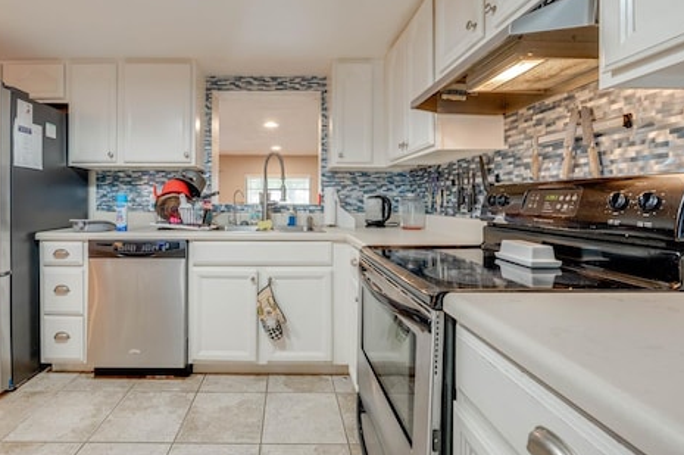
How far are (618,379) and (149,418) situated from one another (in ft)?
6.10

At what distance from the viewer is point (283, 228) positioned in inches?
103

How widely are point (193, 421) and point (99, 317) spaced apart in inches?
34.7

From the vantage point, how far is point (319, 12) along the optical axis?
1854 millimetres

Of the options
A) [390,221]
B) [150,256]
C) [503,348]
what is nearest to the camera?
[503,348]

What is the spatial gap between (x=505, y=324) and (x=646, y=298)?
1.34ft

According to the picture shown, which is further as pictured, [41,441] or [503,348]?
[41,441]

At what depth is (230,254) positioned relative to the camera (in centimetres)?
213

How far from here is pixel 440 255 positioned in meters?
1.45

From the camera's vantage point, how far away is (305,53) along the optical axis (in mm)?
2346

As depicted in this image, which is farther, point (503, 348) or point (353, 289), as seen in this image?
point (353, 289)

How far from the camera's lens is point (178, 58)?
2311 mm

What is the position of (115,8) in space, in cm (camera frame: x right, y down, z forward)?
(-116, -112, 168)

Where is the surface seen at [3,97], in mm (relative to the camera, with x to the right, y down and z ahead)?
(-1772, -677, 1674)

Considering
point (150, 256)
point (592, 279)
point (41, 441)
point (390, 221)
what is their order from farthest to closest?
point (390, 221)
point (150, 256)
point (41, 441)
point (592, 279)

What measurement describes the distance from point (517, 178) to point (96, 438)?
2.15 meters

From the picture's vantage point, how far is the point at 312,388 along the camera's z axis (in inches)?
82.9

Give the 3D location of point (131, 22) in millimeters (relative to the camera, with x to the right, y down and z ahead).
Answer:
(-1156, -1123, 1825)

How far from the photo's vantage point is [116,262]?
2.02 metres

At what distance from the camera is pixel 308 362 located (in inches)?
87.8

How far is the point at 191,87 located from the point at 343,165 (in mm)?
1158

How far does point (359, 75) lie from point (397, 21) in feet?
1.79

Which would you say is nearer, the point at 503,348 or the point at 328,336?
the point at 503,348
